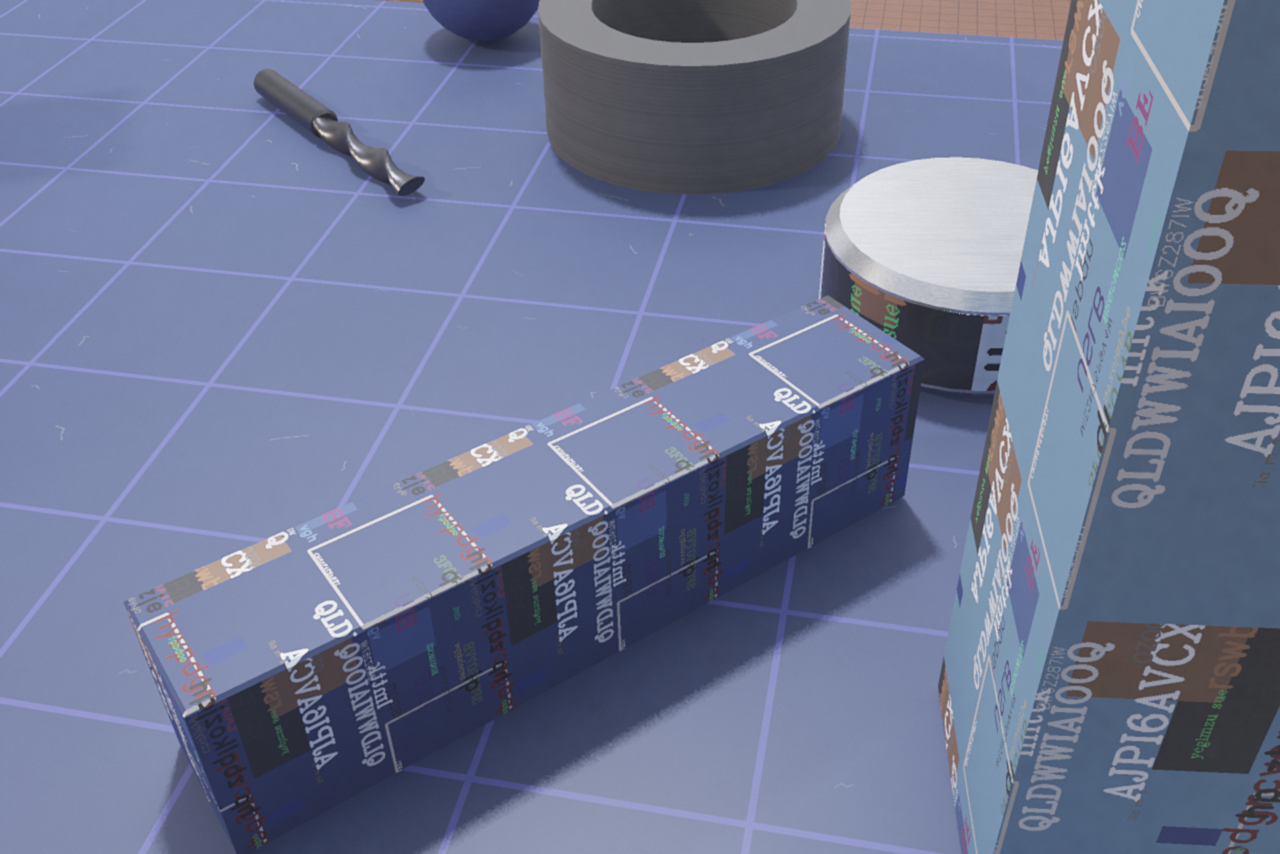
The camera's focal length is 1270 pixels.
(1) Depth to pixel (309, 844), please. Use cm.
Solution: 25.2cm, roughly.
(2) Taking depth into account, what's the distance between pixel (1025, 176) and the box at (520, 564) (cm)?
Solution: Around 22.1cm.
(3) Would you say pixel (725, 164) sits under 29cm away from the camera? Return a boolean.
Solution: False
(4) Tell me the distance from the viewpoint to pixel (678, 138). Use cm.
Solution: About 44.2cm from the camera.
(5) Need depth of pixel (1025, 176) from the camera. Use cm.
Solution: Pixel (1025, 176) sits about 38.7cm away.
